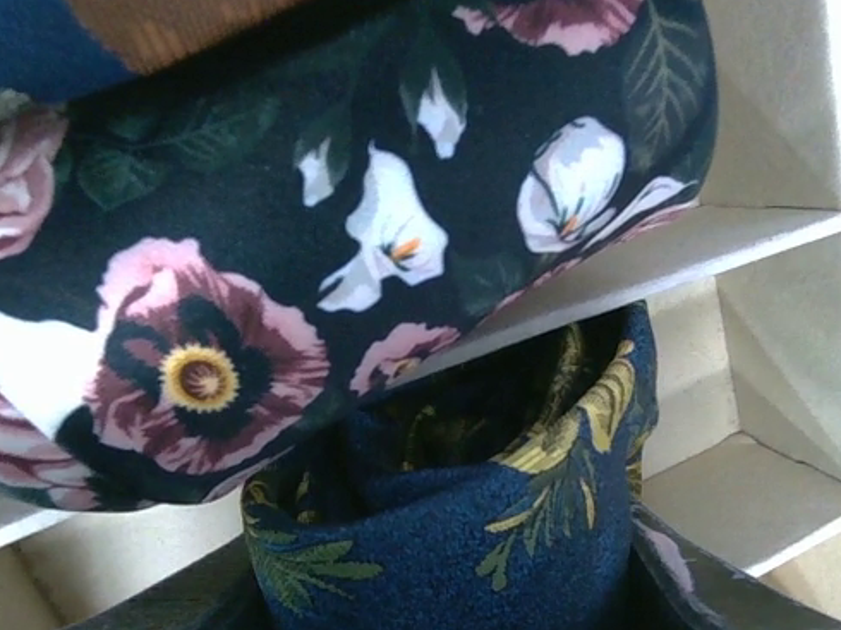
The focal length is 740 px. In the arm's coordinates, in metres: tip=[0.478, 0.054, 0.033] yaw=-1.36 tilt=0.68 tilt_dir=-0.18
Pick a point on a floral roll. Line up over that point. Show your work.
Floral roll: pixel (175, 282)
Spot straight below the gripper: (458, 498)
Offset right in the image ≈ -0.044 m
Offset up in the image ≈ 0.051 m
Image right, in the arm's axes = (cos(yaw), sin(yaw)) = (cos(-1.36), sin(-1.36)) = (0.209, -0.978)
Image up, in the arm's axes = (-sin(yaw), cos(yaw)) = (0.978, 0.209)
Move = offset right * image right + offset up * image up = -0.044 * (0.209, -0.978) + 0.051 * (0.978, 0.209) = (0.041, 0.054) m
Goal = tip + move = (0.478, 0.054) + (0.041, 0.054) = (0.519, 0.108) m
Distance to move = sqrt(0.041^2 + 0.054^2) = 0.068 m
Lined up to begin with (within 0.02 m)? 0.068 >= 0.02, so no
